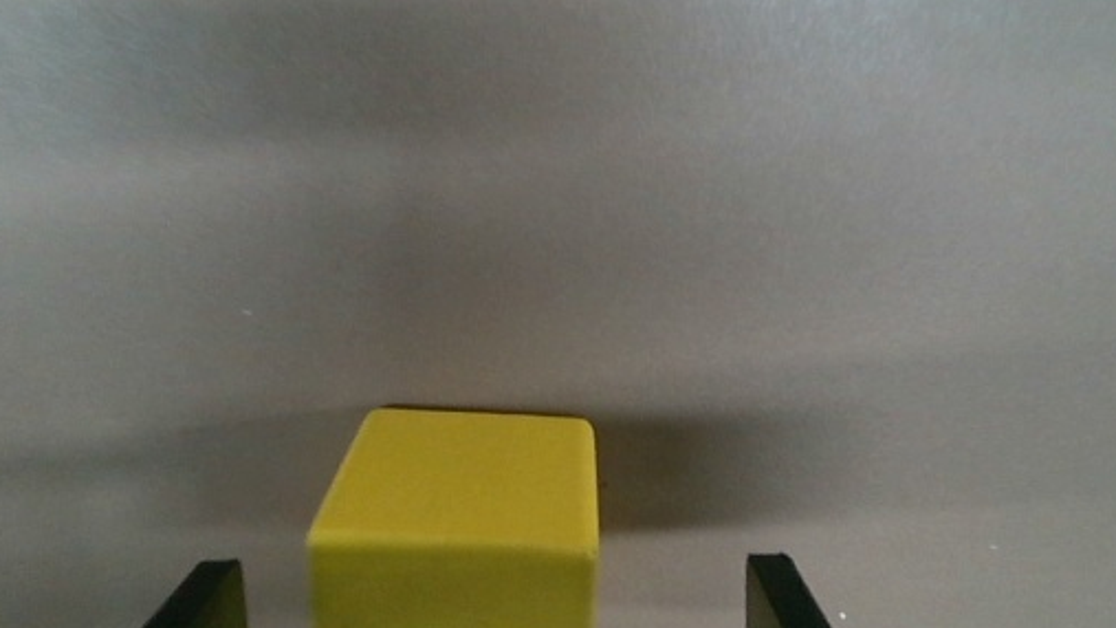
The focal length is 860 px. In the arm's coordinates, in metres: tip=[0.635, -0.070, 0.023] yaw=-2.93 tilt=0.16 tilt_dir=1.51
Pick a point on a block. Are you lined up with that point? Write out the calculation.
Block: pixel (458, 613)
Spot straight below the gripper: (497, 576)
Error right in the picture: about -0.005 m
Error up in the picture: about 0.003 m
Picture right, in the arm's axes = (cos(yaw), sin(yaw)) = (cos(-2.93), sin(-2.93)) = (-0.978, -0.210)
Picture up, in the arm's axes = (-sin(yaw), cos(yaw)) = (0.210, -0.978)
Move = error right * picture right + error up * picture up = -0.005 * (-0.978, -0.210) + 0.003 * (0.210, -0.978) = (0.006, -0.002) m
New position = tip + move = (0.635, -0.070) + (0.006, -0.002) = (0.641, -0.072) m
Length of the move = sqrt(0.006^2 + (-0.002)^2) = 0.006 m
Lined up (within 0.02 m)? 0.006 < 0.02, so yes
